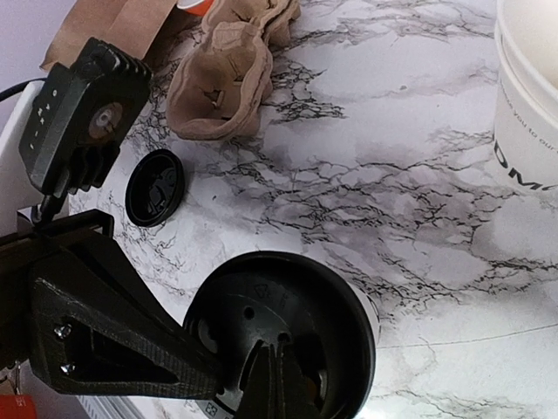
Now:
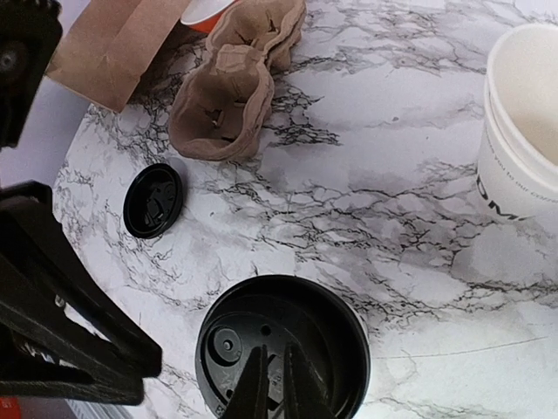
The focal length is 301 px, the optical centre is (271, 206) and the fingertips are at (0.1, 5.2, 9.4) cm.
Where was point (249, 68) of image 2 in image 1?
[246, 44]
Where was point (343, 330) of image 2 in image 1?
[345, 317]
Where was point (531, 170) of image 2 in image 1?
[555, 120]
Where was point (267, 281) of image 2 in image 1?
[258, 259]
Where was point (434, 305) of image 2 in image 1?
[454, 287]
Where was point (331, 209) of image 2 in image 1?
[339, 186]
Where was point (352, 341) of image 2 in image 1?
[355, 330]
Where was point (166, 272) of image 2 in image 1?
[169, 261]
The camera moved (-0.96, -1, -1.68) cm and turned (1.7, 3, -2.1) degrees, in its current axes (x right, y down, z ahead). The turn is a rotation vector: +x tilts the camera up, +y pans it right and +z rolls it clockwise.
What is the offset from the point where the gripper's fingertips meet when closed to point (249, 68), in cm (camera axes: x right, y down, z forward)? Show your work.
Match in image 1: (246, 44)
Lens distortion: too large to triangulate
Estimated depth ≈ 26.6 cm
Right of the camera ≈ -2.1 cm
Down from the camera ≈ -13.2 cm
Offset = (right, down, depth) − fingertips = (-2.1, -13.2, 26.6) − (0.1, 5.2, 9.4) = (-2.2, -18.4, 17.2) cm
Between the fingers? no
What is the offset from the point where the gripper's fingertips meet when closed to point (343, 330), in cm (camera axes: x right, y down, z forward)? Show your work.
Match in image 1: (345, 317)
Lens distortion: too large to triangulate
Estimated depth ≈ 11.3 cm
Right of the camera ≈ 2.9 cm
Down from the camera ≈ 5.0 cm
Offset = (right, down, depth) − fingertips = (2.9, 5.0, 11.3) − (0.1, 5.2, 9.4) = (2.8, -0.2, 1.9) cm
Between the fingers? no
